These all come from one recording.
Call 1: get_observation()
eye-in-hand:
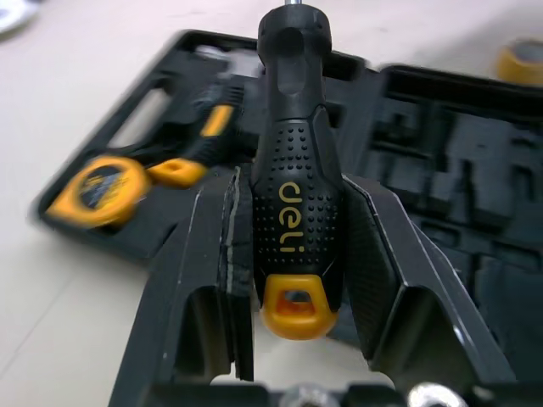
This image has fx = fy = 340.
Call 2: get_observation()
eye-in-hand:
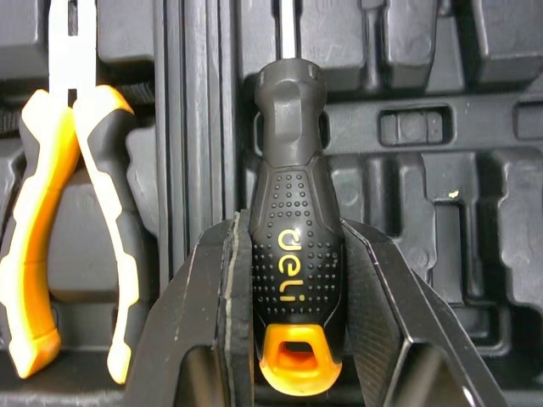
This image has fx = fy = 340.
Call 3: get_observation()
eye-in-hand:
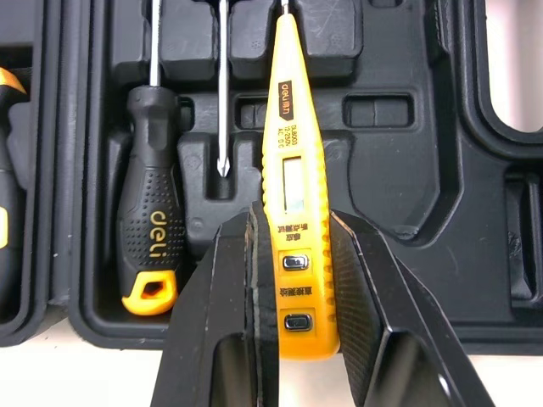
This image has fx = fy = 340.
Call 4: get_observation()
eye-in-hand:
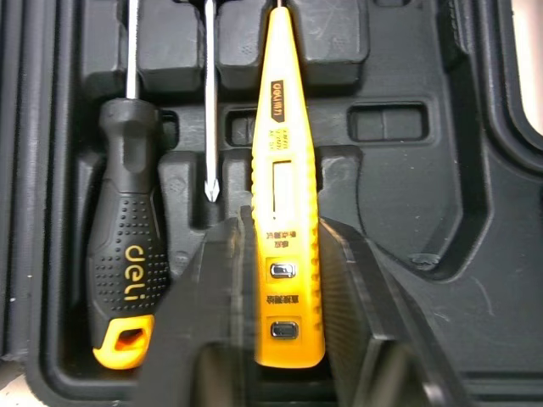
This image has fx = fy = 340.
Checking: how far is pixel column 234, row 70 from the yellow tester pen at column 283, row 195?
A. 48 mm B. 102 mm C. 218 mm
A.
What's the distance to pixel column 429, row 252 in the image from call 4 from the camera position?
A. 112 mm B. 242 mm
A.
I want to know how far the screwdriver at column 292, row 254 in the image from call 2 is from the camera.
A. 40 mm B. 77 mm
B.
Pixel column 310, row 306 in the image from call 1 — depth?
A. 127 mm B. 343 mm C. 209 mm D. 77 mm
D.
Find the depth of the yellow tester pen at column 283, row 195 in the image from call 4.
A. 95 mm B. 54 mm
A.
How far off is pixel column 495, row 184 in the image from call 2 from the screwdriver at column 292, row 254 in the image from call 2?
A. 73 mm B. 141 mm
A.
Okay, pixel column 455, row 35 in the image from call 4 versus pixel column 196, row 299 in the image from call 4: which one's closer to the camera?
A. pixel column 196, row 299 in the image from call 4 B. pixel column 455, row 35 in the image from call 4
A.
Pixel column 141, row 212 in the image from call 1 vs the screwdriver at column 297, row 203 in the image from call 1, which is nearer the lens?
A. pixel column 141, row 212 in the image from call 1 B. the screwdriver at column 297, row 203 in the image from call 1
B.
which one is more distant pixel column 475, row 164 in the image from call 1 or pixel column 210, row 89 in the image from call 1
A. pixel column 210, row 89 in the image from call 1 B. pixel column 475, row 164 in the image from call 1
A.
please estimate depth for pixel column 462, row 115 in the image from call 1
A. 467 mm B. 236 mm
B.
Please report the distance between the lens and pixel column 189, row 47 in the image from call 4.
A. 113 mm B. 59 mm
A.
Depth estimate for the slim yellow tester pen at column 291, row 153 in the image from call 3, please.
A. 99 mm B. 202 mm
A.
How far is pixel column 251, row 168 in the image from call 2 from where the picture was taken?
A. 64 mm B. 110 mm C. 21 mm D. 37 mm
B.
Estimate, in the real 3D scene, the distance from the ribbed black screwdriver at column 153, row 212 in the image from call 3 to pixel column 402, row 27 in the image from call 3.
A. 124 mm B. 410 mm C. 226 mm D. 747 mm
A.
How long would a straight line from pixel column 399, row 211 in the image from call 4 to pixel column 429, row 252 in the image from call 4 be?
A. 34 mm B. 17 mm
B.
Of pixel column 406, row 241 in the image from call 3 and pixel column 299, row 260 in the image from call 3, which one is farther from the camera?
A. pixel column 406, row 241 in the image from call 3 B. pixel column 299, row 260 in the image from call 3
A.
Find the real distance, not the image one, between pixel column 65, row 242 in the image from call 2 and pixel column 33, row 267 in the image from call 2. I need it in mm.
13 mm
